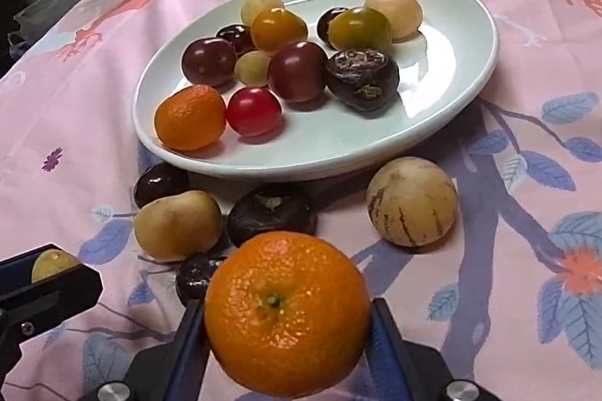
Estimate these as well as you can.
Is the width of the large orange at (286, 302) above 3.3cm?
yep
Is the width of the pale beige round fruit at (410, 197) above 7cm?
nope
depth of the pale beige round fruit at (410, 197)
17.8cm
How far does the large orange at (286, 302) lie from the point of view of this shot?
10.4cm
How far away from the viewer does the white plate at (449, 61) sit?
26.2cm
